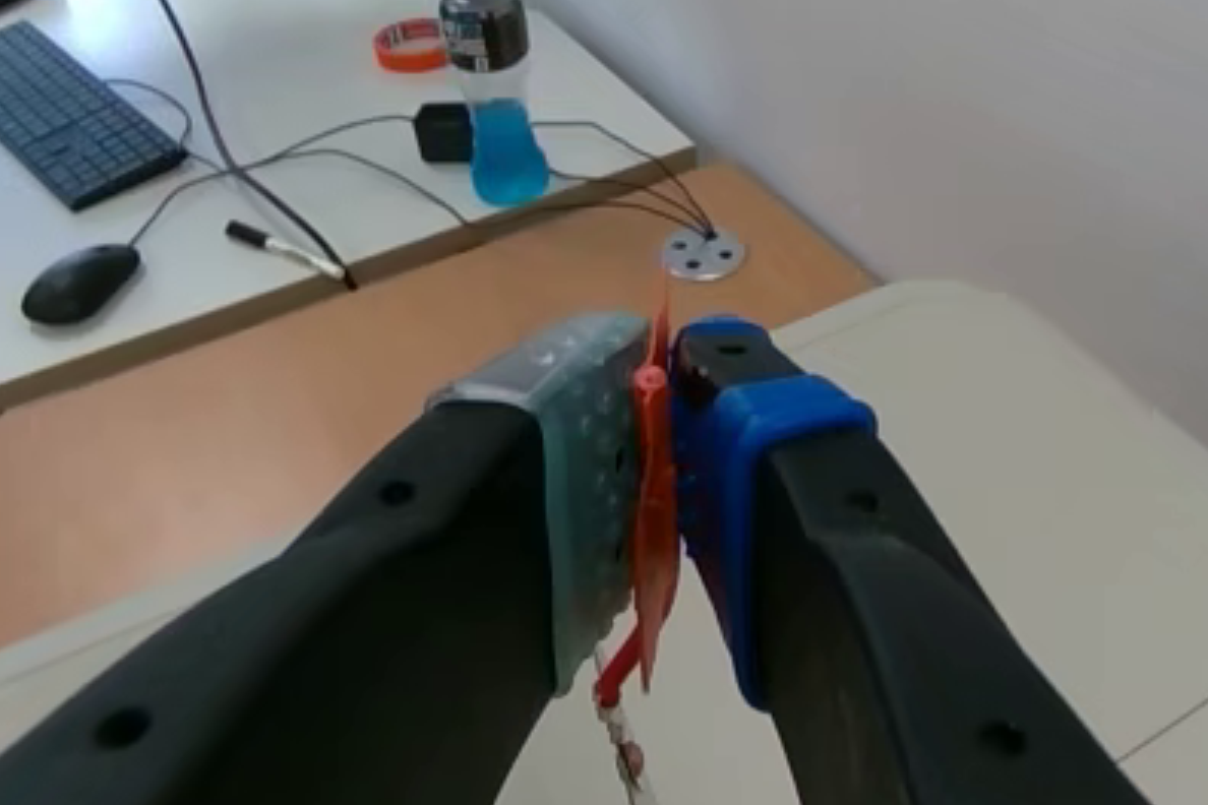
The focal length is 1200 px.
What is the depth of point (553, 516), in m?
0.106
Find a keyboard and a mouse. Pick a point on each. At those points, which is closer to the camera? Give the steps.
Keyboard: pixel (86, 144), depth: about 112.6 cm
Mouse: pixel (80, 282), depth: about 95.0 cm
Compare the depths: 95.0 < 112.6
Closer: mouse
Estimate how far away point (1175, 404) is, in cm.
75.0
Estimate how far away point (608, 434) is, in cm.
11.7
